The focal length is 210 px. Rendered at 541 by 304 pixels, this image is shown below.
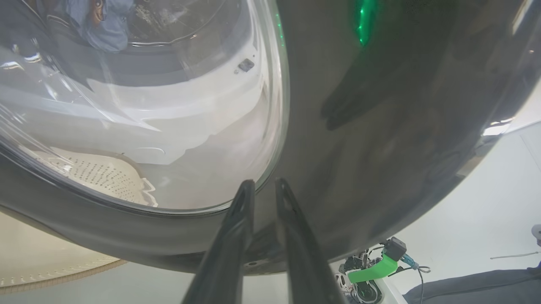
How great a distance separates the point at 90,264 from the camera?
41.9 cm

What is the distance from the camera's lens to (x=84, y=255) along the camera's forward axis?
16.56 inches

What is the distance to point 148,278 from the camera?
1.574 ft

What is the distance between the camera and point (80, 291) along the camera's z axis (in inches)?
15.08
